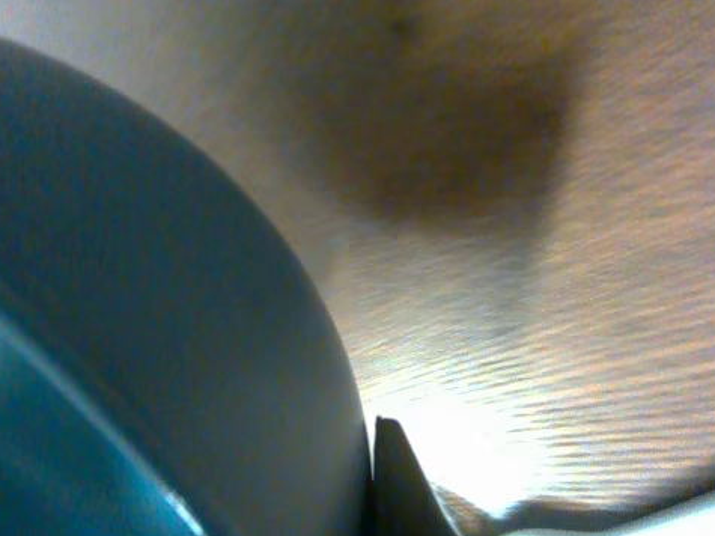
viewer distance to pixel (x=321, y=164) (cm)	13.5
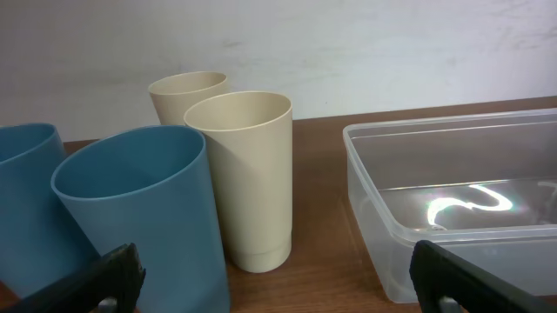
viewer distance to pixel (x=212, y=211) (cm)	20.6
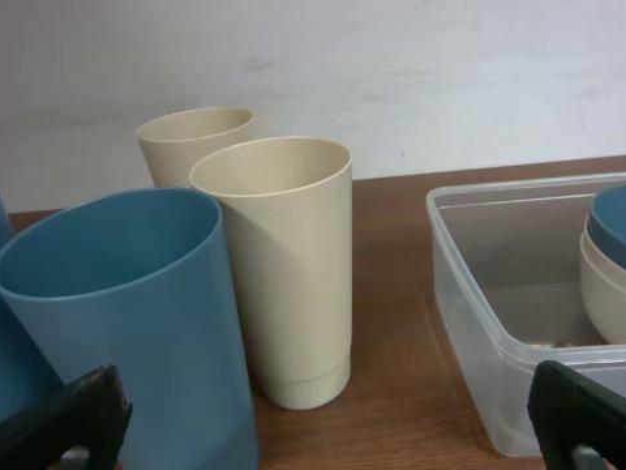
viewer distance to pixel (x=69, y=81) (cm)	57.1
